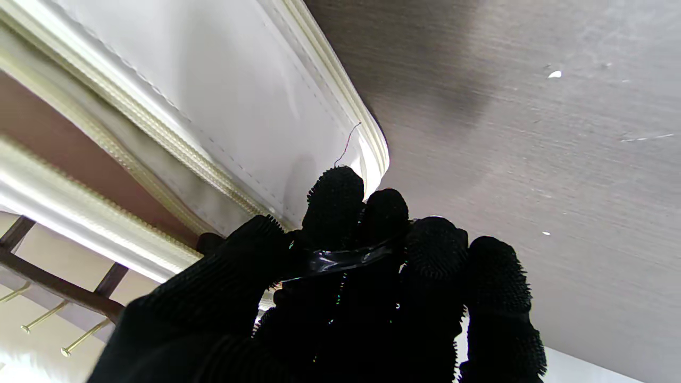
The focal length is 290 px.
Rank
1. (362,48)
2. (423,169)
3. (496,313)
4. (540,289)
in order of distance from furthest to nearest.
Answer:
(540,289), (423,169), (362,48), (496,313)

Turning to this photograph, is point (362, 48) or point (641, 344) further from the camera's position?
point (641, 344)

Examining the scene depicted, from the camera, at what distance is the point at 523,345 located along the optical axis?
9.1 cm

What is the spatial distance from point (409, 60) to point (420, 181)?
0.299 feet

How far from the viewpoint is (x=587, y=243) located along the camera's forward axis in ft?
0.628

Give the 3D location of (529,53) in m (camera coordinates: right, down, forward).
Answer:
(0.073, -0.056, 0.108)

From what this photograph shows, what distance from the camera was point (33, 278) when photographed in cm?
25.5

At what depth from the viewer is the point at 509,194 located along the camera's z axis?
179mm

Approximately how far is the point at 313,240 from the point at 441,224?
0.048 metres

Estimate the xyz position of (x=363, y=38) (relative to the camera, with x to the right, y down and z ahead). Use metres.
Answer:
(0.013, -0.072, 0.127)

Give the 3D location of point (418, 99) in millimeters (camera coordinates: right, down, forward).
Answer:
(43, -52, 144)

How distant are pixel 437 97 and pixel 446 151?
0.038 meters

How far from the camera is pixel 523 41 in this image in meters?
0.105

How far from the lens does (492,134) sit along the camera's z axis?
0.146 meters

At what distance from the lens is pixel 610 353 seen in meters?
0.364

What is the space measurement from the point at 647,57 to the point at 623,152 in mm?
48

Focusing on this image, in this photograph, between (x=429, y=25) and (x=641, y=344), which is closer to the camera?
(x=429, y=25)

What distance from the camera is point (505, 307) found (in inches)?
3.75

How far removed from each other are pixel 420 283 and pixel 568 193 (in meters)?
0.122

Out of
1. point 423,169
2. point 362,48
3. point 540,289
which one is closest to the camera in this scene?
point 362,48

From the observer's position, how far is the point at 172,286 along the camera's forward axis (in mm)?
75

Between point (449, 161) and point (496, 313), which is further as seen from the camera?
point (449, 161)

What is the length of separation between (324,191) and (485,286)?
65mm
